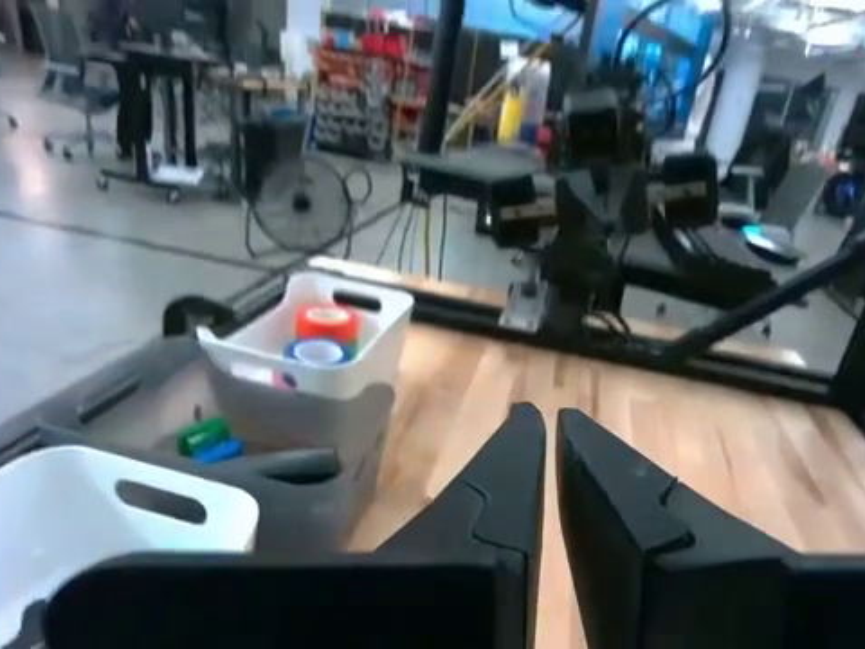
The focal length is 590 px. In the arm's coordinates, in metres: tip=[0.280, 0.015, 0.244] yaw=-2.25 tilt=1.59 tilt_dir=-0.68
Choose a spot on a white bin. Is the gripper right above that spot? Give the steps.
White bin: pixel (42, 520)
Where the gripper would land: below the image
Offset right in the image ≈ -0.243 m
Offset up in the image ≈ 0.182 m
Image right, in the arm's axes = (cos(yaw), sin(yaw)) = (cos(-2.25), sin(-2.25)) = (-0.628, -0.778)
Image up, in the arm's axes = (-sin(yaw), cos(yaw)) = (0.778, -0.628)
Move = offset right · image right + offset up · image up = -0.243 · (-0.628, -0.778) + 0.182 · (0.778, -0.628) = (0.294, 0.075) m
Target = tip + move = (0.280, 0.015) + (0.294, 0.075) = (0.574, 0.090) m
Distance to move = √(0.294² + 0.075²) = 0.303 m
Lined up (within 0.02 m)? 0.303 ≥ 0.02, so no
